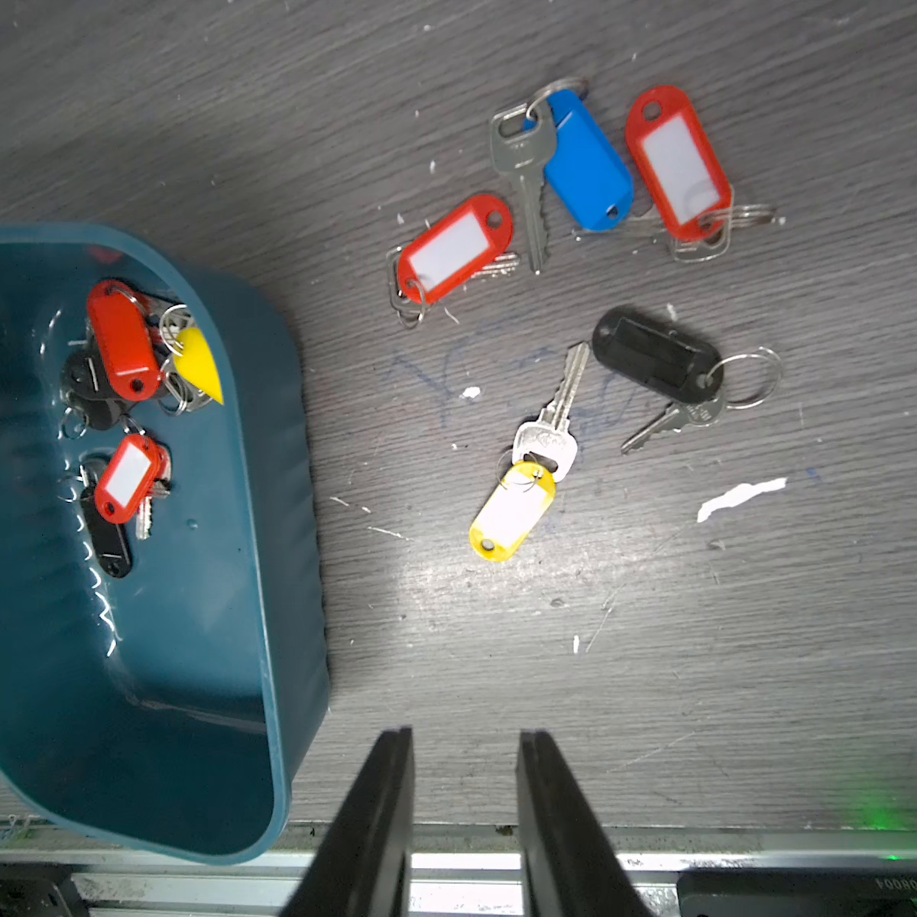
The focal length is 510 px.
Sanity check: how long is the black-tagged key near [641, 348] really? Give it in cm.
4.9 cm
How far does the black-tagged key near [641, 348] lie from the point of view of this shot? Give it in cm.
18.9 cm
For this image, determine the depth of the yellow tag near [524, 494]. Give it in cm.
21.4 cm
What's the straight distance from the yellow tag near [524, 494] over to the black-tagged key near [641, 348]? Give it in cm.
7.1 cm
